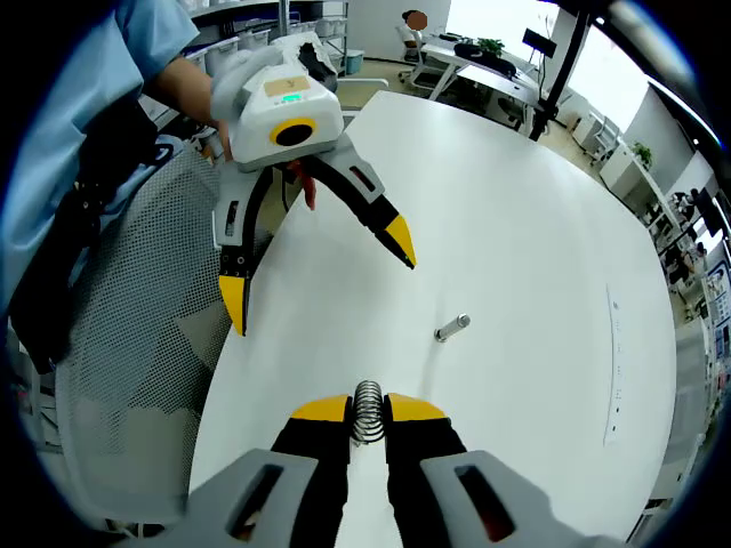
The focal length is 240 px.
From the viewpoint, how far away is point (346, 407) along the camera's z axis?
0.309 feet

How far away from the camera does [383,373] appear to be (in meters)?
0.221

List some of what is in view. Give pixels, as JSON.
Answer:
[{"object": "mesh chair", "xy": [149, 377]}]

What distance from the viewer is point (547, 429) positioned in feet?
0.635

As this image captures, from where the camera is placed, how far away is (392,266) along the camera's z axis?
0.890 ft

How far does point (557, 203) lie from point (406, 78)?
9.402 ft

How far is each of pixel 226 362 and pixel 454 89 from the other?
239.8 cm

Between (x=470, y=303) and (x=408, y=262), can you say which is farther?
(x=470, y=303)

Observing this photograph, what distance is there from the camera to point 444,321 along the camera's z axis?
24.8 centimetres

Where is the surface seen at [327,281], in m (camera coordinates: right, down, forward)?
(-0.046, -0.001, 0.258)

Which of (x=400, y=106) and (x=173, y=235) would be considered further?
(x=400, y=106)

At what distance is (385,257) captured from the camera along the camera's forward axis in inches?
10.85

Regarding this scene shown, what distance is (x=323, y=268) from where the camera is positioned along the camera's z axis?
26.4 centimetres

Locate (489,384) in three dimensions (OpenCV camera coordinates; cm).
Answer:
(12.9, 11.0, 22.1)

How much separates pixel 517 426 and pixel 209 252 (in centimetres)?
40.5

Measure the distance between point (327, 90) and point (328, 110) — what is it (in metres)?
0.014

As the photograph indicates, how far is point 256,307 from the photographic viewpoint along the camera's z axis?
239 millimetres

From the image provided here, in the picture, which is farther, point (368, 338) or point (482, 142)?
point (482, 142)
